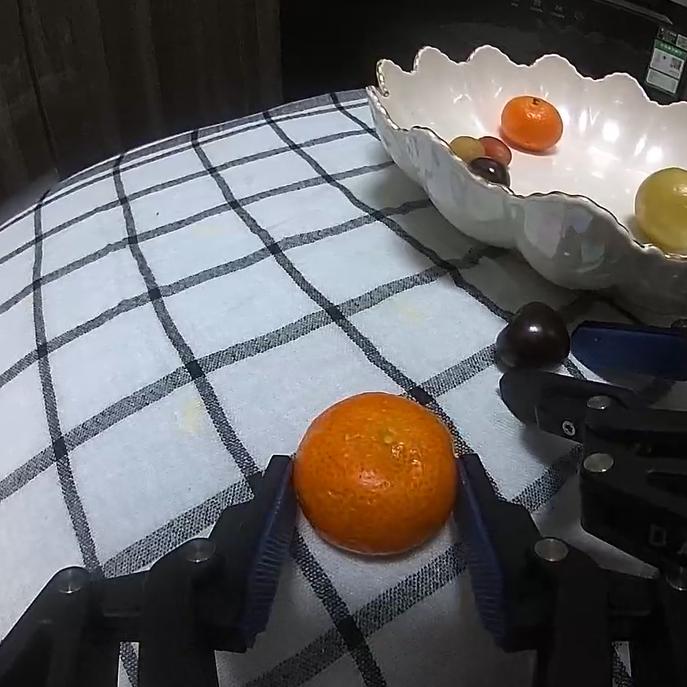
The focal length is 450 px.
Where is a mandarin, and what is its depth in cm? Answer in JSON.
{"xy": [376, 457], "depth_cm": 10.2}
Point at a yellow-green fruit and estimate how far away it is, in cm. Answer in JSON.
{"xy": [671, 204], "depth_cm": 18.9}
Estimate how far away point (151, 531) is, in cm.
11.6
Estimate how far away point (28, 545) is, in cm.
10.4
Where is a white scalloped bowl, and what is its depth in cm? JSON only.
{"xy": [566, 211], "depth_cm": 12.9}
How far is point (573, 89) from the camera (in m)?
0.294
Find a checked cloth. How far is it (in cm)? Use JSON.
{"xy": [153, 332], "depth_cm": 16.8}
